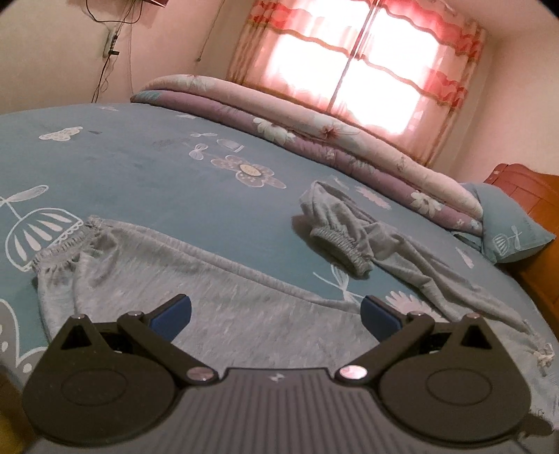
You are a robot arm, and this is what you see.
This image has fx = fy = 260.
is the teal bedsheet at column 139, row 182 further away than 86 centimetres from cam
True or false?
false
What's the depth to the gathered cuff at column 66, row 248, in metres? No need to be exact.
approx. 0.17 metres
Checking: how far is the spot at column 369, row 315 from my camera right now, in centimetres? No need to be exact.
approx. 12 centimetres
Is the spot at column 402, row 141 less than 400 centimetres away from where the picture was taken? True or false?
true
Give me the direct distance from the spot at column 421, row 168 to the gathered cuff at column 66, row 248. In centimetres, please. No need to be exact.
approx. 117 centimetres
